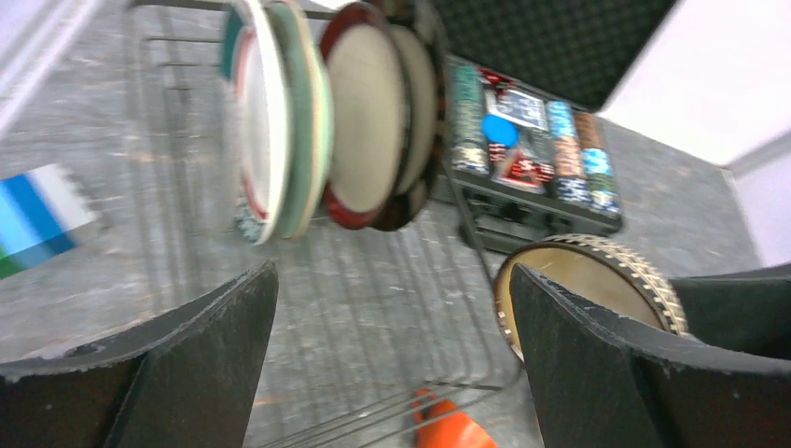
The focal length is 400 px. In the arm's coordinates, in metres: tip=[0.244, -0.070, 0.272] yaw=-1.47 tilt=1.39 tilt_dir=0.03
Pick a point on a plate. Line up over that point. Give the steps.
Plate: pixel (364, 63)
Going straight down, the gripper lands at: (294, 375)
Error right in the picture: about 0.009 m
Error up in the picture: about 0.240 m
Picture right, in the arm's axes = (cos(yaw), sin(yaw)) = (cos(-1.47), sin(-1.47)) = (0.101, -0.995)
Picture up, in the arm's axes = (-sin(yaw), cos(yaw)) = (0.995, 0.101)
Move = error right * picture right + error up * picture up = 0.009 * (0.101, -0.995) + 0.240 * (0.995, 0.101) = (0.240, 0.015) m
New position = tip + move = (0.244, -0.070) + (0.240, 0.015) = (0.484, -0.055) m
Length of the move = sqrt(0.240^2 + 0.015^2) = 0.240 m
Already lined up (within 0.02 m)? 0.240 >= 0.02, so no
